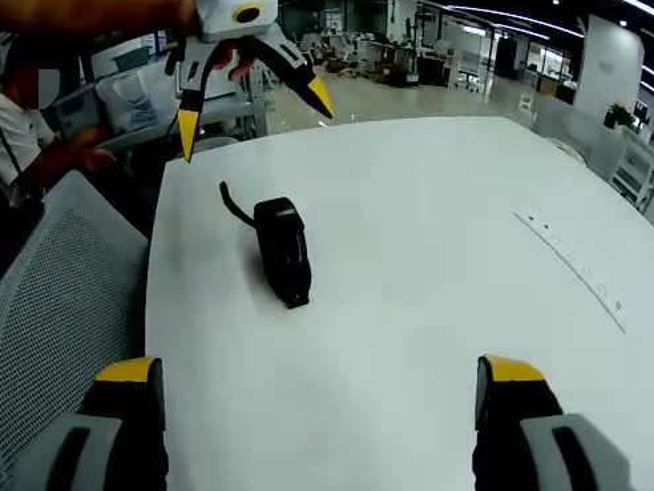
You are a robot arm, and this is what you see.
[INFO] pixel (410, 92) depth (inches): 147.9
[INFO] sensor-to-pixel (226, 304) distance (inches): 11.5
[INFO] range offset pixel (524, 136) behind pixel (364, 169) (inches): 8.8
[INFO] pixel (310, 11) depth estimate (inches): 167.3
